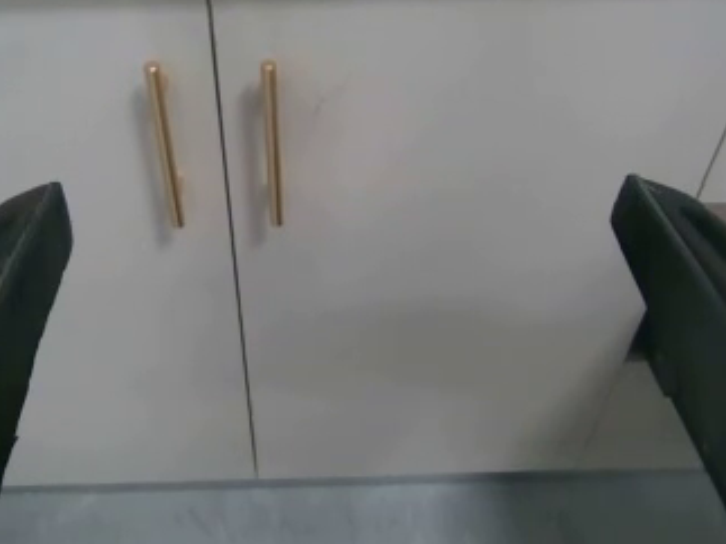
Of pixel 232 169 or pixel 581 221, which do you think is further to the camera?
pixel 581 221

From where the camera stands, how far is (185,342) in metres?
0.649

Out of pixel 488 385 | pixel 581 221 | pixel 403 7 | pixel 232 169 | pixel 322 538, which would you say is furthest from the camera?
pixel 322 538

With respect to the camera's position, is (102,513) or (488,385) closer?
(488,385)

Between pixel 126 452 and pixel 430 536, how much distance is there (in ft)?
1.267

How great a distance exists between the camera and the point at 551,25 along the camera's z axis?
0.459m

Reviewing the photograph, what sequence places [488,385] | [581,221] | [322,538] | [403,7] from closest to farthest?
[403,7] < [581,221] < [488,385] < [322,538]

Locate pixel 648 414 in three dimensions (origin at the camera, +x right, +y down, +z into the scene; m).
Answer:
(0.292, 0.146, 0.800)

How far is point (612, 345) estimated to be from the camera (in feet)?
2.326

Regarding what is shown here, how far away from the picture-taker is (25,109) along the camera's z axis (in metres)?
0.458

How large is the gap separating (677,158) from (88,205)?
0.429m

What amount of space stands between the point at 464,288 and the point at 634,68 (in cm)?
22.3

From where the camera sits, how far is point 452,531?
0.932 m

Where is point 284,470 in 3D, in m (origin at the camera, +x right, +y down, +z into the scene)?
(-0.090, 0.221, 0.831)

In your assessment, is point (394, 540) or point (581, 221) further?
point (394, 540)

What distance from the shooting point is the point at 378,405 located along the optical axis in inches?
29.52

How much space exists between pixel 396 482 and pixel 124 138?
2.098 feet

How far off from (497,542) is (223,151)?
0.641 m

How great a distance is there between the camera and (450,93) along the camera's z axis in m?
0.487

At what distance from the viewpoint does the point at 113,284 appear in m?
0.586

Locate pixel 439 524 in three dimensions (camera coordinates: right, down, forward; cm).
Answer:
(9.1, 31.0, 93.5)

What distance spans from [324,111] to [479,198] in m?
0.143

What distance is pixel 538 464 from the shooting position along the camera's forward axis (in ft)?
2.826
